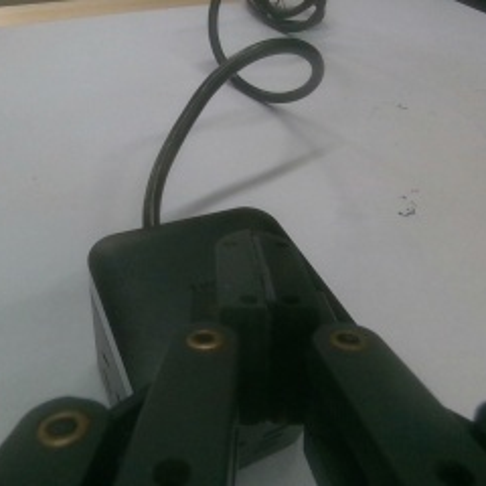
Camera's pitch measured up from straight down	45°
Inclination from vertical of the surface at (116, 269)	86°
